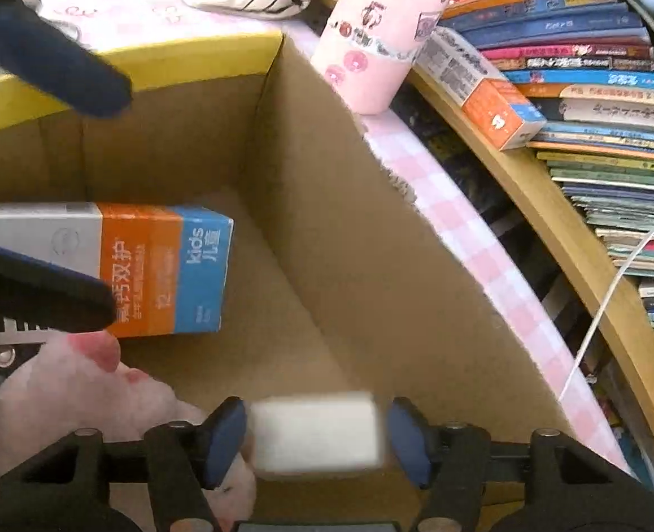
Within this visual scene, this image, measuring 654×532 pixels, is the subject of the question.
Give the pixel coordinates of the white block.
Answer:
(318, 441)

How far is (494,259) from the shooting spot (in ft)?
1.101

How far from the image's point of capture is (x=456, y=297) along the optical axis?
148mm

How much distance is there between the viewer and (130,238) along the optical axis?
159mm

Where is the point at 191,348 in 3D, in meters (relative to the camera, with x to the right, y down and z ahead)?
(-0.072, 0.043, 0.212)

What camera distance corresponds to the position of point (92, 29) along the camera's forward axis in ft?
1.085

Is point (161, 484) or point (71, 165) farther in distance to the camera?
point (71, 165)

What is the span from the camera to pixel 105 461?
72 mm

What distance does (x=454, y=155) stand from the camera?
41.3 cm

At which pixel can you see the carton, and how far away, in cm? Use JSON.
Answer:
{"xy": [160, 269], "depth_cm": 17.0}

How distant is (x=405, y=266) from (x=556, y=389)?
215 millimetres

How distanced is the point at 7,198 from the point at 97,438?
6.05 inches

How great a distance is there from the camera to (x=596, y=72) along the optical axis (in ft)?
0.980

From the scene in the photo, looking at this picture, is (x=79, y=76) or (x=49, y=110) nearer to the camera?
(x=79, y=76)

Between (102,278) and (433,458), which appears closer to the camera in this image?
(433,458)

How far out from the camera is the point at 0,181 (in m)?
0.151

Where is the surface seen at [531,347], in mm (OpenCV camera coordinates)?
(162, 61, 302)

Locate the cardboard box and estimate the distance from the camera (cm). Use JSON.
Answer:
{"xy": [386, 246], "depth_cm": 17.1}

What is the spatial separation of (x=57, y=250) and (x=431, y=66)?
0.372m

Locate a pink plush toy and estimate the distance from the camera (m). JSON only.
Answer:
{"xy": [103, 410], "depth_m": 0.113}

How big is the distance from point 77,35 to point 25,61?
1.058 feet
